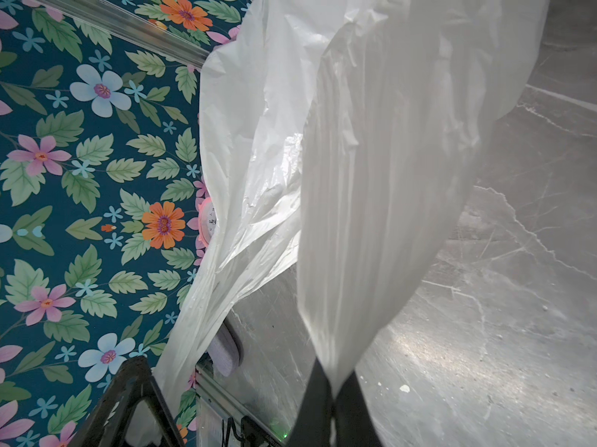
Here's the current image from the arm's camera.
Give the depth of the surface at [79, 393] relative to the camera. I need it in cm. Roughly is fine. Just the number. 56
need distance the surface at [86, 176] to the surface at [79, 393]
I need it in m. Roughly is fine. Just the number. 0.40
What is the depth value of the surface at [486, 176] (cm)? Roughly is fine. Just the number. 23
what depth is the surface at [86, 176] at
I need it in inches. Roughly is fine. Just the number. 21
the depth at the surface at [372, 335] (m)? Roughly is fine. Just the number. 0.09
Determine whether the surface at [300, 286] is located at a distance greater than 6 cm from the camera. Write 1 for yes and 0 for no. 1
